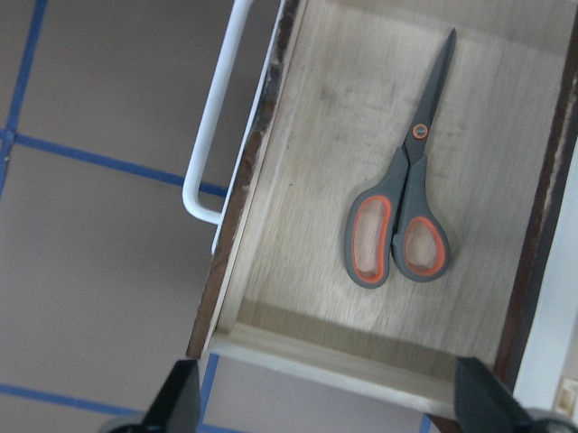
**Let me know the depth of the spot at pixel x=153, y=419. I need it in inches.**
4 inches

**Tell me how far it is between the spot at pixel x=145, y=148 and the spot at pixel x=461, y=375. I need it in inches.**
14 inches

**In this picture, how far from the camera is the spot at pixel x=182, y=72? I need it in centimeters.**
41 centimeters

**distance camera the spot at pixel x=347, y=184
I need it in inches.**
12 inches

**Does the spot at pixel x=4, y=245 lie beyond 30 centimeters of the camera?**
Yes

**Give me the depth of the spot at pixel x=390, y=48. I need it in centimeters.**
31 centimeters

